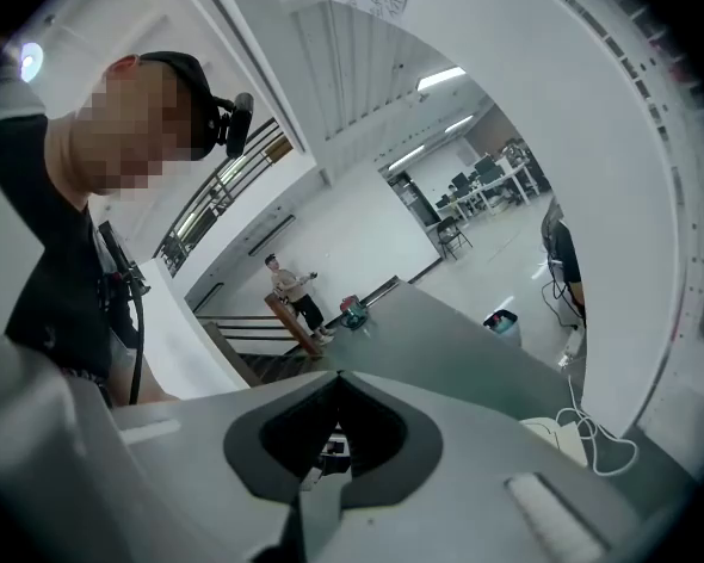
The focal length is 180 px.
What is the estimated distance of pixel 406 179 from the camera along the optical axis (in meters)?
5.490

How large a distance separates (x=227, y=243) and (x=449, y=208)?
5.912 m

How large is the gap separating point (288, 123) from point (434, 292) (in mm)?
3161

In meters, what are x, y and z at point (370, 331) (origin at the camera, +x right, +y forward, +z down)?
(0.268, 2.519, 0.706)

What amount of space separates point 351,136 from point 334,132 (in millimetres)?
278

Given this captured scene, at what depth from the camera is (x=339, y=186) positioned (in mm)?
3657

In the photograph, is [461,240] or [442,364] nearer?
[442,364]

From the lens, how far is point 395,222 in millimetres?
3730

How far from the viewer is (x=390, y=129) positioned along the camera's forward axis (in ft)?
10.038

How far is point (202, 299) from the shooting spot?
3417 millimetres

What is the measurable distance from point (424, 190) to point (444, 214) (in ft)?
3.195

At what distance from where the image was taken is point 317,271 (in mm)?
3777

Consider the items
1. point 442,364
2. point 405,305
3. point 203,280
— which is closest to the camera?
point 442,364

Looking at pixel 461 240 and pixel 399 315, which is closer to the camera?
pixel 399 315

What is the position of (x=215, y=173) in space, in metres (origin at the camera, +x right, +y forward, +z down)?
(-2.519, 2.571, -2.047)

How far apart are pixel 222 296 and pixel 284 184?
3009 mm

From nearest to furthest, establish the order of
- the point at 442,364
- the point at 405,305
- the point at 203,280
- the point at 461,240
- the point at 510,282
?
the point at 442,364 → the point at 510,282 → the point at 405,305 → the point at 203,280 → the point at 461,240

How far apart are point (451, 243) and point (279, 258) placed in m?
3.747

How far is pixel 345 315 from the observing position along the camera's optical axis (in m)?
3.283

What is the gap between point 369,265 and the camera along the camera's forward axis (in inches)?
149.17

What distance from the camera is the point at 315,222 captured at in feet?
12.139

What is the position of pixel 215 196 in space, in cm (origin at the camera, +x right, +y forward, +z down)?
(-249.9, 265.6, -160.1)

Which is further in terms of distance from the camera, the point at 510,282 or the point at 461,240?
the point at 461,240
